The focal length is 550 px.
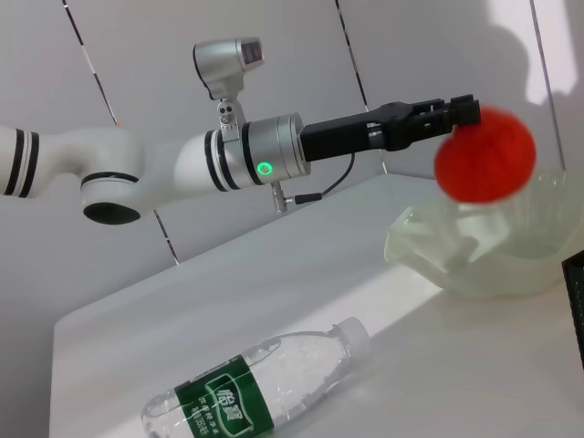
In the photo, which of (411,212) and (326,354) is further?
(411,212)

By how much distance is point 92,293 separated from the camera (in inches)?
34.00

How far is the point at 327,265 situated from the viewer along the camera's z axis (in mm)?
688

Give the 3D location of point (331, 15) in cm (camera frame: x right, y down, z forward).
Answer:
(5.5, -33.6, 91.0)

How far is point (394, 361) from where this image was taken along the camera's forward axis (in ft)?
1.471

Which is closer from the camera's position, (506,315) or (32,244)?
(506,315)

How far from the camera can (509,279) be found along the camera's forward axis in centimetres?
46.2

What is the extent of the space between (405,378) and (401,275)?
0.598 feet

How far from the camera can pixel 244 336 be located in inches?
22.81

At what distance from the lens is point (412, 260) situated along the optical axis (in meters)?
0.529

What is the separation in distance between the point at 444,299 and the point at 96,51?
1.983 feet

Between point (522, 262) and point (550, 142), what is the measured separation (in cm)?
24.1

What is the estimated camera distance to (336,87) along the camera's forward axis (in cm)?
93.8

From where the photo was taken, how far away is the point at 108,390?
1.857 ft

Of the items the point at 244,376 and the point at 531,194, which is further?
the point at 531,194

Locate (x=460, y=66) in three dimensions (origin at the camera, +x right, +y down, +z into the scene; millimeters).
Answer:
(205, -195, 703)

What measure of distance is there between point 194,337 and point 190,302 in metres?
0.106
